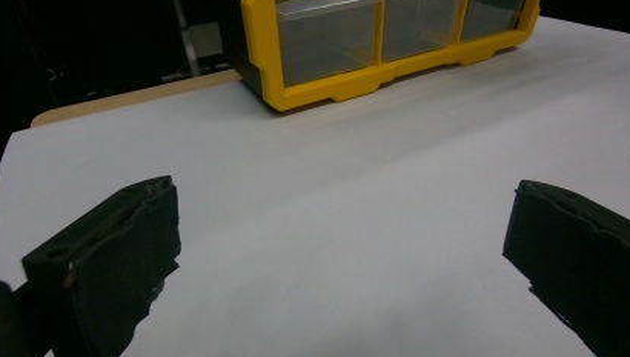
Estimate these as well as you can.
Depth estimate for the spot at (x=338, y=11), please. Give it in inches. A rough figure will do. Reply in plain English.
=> About 13 inches from the camera.
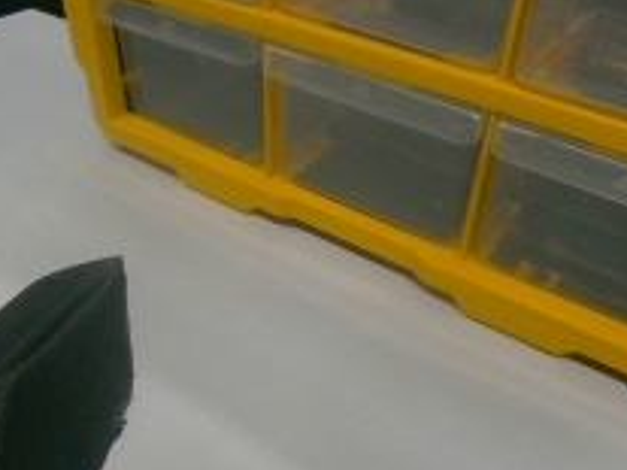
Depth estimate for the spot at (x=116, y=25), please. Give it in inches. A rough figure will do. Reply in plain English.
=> About 15 inches from the camera.
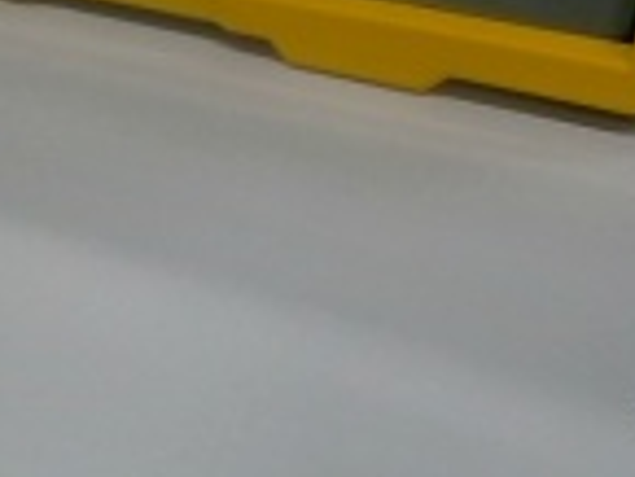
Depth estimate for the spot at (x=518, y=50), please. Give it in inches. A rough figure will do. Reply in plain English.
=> About 12 inches from the camera.
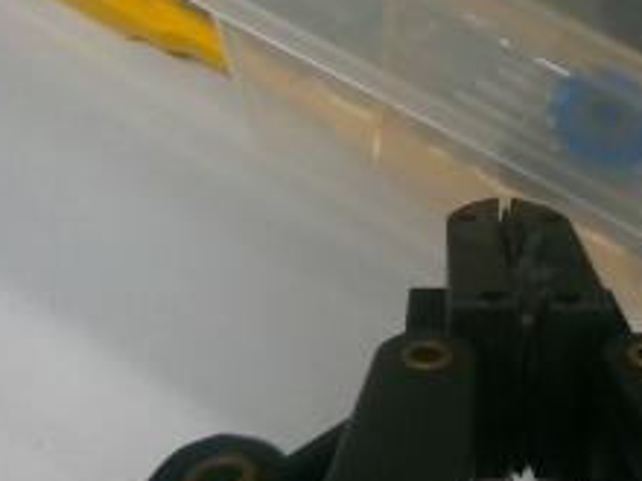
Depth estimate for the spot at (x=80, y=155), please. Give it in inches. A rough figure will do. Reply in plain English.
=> About 12 inches from the camera.
